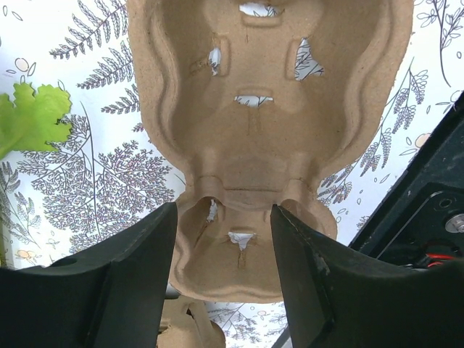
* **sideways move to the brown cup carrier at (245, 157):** 1 centimetre right
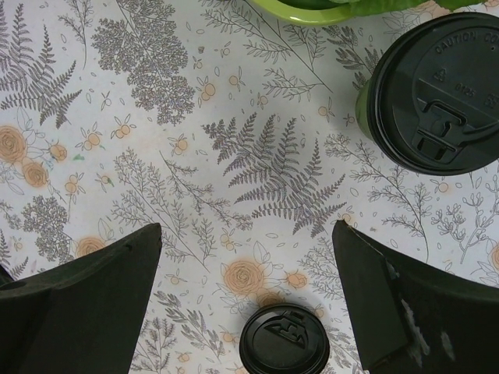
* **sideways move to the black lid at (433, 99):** 10 centimetres right
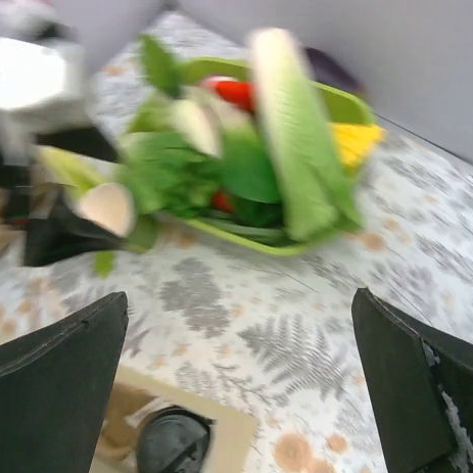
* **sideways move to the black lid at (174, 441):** 7 centimetres left
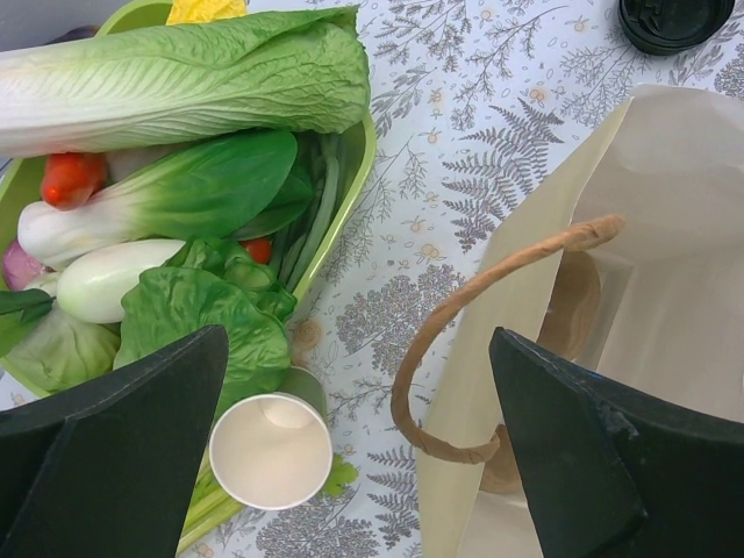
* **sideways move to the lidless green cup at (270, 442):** 8 centimetres left
